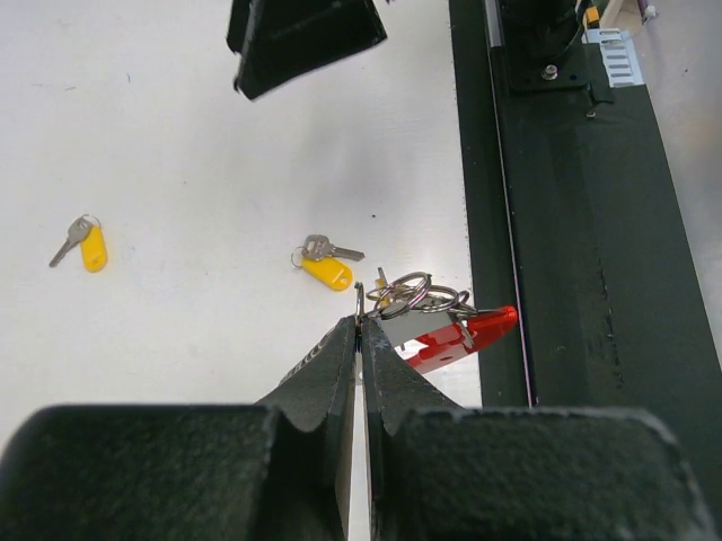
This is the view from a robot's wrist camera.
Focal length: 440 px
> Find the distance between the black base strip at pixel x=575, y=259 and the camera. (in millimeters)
346 mm, roughly.
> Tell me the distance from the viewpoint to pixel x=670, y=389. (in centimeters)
Approximately 30.7 cm.
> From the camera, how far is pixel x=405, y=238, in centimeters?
It's about 37.2 cm away.
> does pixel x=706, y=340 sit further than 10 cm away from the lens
Yes.
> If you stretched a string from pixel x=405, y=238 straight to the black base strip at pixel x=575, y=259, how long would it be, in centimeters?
Straight line: 13.6 cm.
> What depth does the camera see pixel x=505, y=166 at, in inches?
Roughly 15.1 in.
